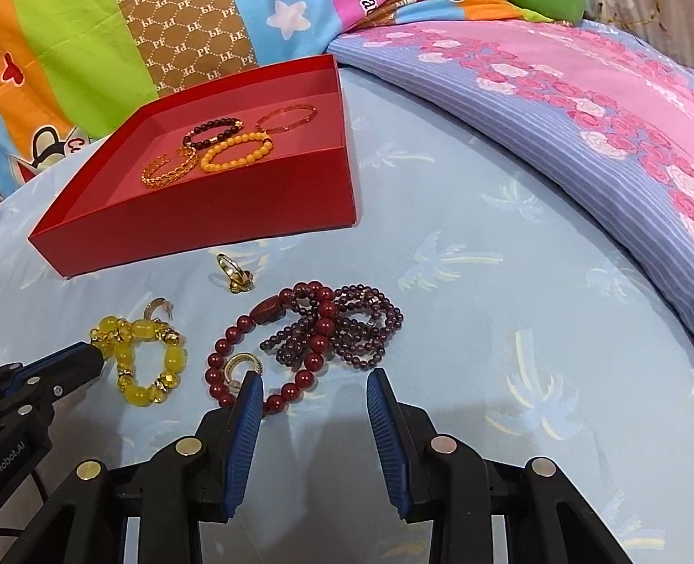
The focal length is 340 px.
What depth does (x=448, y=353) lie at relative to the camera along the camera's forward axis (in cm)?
13.7

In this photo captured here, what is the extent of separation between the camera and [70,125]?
34.3 centimetres

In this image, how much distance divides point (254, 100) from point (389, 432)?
14.61 inches

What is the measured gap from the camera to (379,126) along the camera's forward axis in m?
0.272

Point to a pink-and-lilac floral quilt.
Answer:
(617,106)

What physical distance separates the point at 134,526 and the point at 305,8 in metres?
0.547

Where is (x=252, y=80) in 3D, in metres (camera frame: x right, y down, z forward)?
(-0.098, -0.225, 0.322)

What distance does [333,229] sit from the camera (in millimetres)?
194

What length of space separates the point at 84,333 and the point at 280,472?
0.522 ft

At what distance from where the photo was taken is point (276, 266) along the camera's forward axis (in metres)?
0.182

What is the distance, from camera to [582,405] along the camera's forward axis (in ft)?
0.365

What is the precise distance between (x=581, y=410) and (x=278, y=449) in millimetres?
125

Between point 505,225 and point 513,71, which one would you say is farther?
point 513,71

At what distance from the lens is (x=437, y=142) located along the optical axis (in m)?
0.245

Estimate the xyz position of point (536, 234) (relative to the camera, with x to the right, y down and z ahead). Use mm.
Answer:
(108, -27, 172)

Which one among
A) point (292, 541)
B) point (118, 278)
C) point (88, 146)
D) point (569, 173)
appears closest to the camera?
point (292, 541)

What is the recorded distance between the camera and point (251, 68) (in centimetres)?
38.0

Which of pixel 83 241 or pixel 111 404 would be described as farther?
pixel 83 241

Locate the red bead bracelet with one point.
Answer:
[306, 345]
